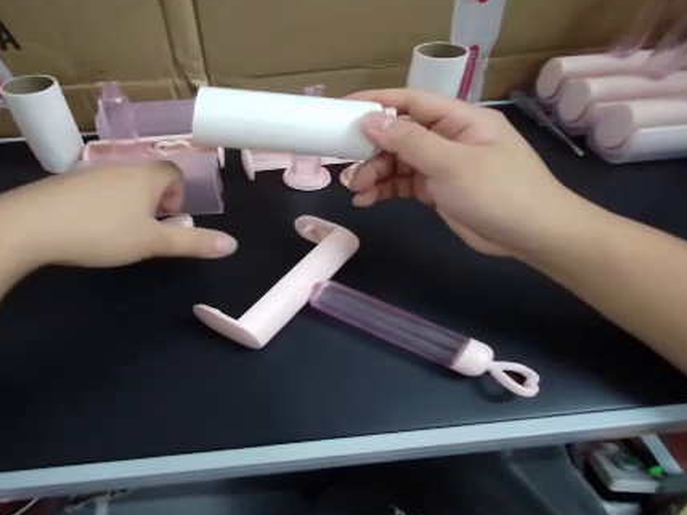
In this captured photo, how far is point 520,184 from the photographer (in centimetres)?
25.3

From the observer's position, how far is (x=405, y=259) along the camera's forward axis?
0.379 metres

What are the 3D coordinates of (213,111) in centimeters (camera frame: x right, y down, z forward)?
(-6.9, -10.2, 25.2)

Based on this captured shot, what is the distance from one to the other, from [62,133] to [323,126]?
0.798ft

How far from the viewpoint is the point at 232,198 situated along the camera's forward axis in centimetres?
39.8

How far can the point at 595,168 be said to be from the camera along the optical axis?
46.4cm

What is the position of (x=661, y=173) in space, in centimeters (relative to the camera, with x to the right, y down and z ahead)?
(25.7, -9.5, 46.9)

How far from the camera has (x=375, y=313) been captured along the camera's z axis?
1.001 ft

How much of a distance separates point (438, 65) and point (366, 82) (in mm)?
82

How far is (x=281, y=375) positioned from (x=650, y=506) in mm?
987

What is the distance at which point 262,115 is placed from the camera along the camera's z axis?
25.8cm

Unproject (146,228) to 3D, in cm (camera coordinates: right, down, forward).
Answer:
(-10.4, -2.0, 25.3)

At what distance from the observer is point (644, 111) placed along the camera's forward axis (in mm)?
430

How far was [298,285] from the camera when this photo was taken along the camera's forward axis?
30.4cm

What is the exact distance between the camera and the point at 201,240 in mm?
287
